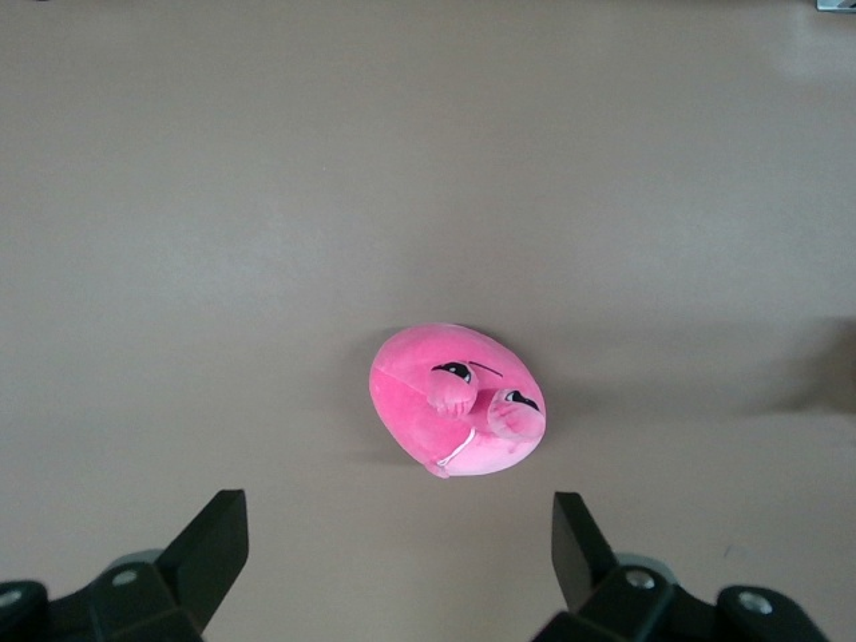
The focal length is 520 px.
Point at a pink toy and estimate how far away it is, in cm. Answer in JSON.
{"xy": [459, 401], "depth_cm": 42.6}
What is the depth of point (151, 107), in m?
0.59
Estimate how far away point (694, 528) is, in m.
0.63
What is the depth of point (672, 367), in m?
0.62
